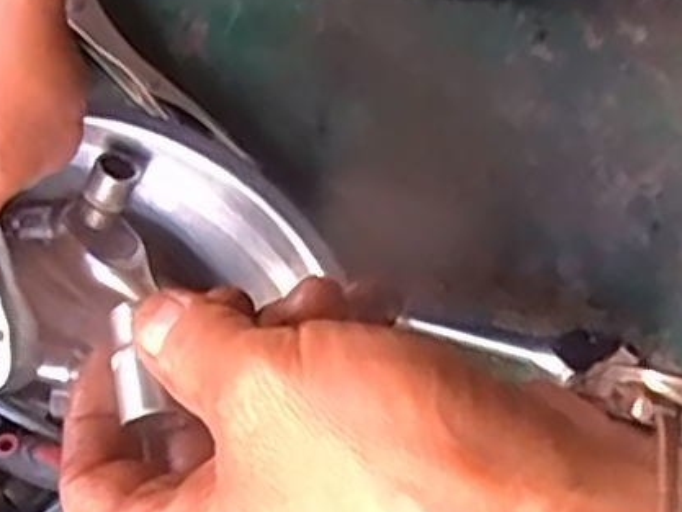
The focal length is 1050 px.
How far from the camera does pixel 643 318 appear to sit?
0.535 m

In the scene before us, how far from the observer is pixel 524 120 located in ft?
1.832

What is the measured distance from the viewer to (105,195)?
0.428 metres

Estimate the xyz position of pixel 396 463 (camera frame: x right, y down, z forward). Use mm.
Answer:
(9, 34, 175)

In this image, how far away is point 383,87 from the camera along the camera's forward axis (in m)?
0.547

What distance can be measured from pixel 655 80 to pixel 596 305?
0.132 meters

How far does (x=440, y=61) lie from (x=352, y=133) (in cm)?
6.4

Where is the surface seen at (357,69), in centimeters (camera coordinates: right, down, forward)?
(0.5, -9.1, 54.6)

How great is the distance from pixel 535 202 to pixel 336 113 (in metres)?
0.106

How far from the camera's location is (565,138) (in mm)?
560

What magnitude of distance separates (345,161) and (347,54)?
0.057 meters

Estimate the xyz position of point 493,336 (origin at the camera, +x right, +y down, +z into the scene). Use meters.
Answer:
(0.066, 0.037, 0.494)

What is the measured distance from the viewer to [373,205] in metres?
0.525

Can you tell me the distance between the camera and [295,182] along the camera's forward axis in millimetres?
517

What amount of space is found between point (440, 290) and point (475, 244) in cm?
3.0

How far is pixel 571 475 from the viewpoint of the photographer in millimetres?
175

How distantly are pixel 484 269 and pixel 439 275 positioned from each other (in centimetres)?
2.3

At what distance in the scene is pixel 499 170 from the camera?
54.8 cm
